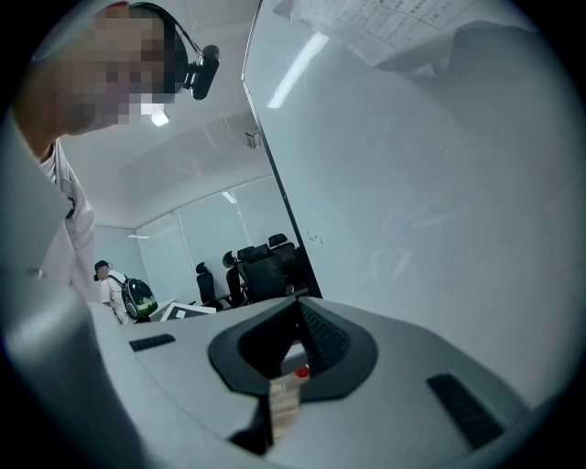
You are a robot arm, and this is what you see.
Depth to the surface at column 292, row 204, please. Round it.
Approximately 28 centimetres
Looking at this photo, what's the depth of the surface at column 396, row 132? Round it.
Approximately 7 centimetres
Tell me the distance between the surface at column 273, row 143 and the surface at column 244, row 207. Round it.
Approximately 235 centimetres
What's the distance to the surface at column 269, row 194 from the camera position? Round it.
Approximately 253 centimetres
At what distance from the camera does the surface at column 410, row 249 appear? Round it.
Approximately 10 centimetres
For my depth test, please say which of the surface at column 204, row 130 and the surface at column 273, row 143 is the farther object.
The surface at column 204, row 130
